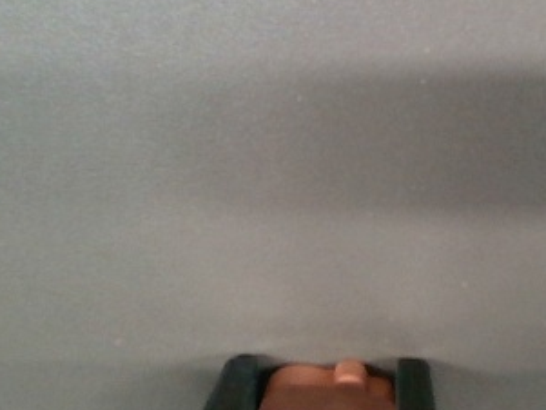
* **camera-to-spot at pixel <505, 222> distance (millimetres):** 144
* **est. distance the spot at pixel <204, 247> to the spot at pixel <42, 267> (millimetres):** 37
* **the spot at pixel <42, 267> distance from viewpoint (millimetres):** 167
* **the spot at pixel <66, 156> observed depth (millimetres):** 159
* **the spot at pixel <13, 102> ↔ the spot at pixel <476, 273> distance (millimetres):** 106
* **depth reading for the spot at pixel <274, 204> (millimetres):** 153
